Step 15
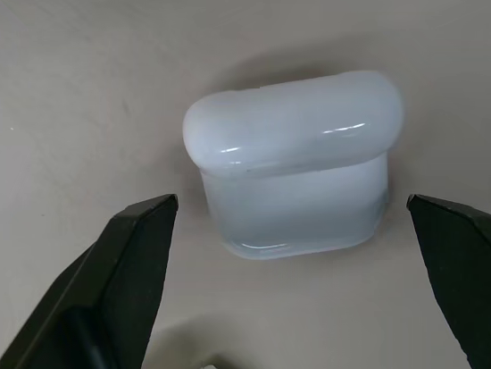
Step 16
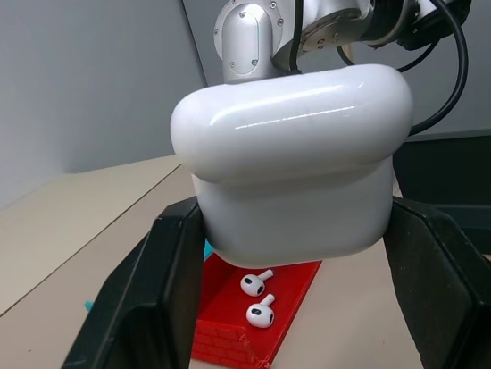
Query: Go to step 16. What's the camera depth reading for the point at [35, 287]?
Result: That's 380 millimetres.
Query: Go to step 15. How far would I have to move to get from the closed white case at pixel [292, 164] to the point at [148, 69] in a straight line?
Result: Roughly 46 millimetres in a straight line.
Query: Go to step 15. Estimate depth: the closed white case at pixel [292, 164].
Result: 79 millimetres.
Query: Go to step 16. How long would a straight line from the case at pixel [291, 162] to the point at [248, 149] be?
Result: Approximately 9 millimetres.
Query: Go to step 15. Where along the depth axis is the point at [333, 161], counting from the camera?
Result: Somewhere near 79 millimetres.
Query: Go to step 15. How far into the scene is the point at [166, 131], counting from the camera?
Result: Depth: 98 millimetres.
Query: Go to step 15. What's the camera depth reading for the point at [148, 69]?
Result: About 93 millimetres from the camera.
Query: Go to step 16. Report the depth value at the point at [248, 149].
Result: It's about 71 millimetres away.
